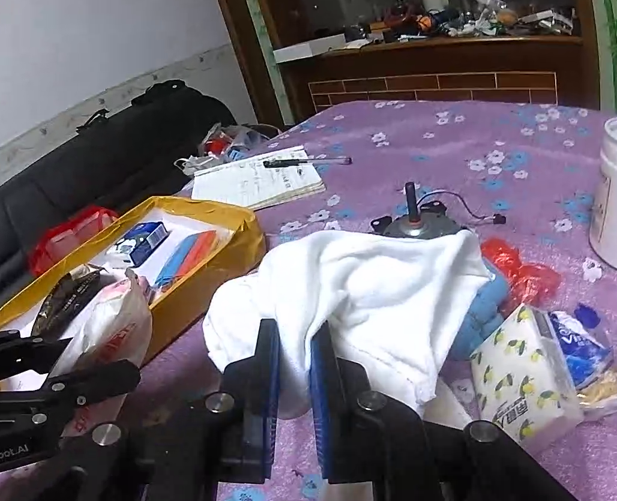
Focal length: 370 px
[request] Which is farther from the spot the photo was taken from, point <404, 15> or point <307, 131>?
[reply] Point <404, 15>
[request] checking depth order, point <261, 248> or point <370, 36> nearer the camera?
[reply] Point <261, 248>
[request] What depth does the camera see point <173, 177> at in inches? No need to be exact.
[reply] 51 inches
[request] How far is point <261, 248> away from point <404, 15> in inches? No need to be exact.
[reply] 45 inches
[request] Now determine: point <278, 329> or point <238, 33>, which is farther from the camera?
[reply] Point <238, 33>
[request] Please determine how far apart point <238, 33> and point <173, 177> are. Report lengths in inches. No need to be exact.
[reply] 32 inches
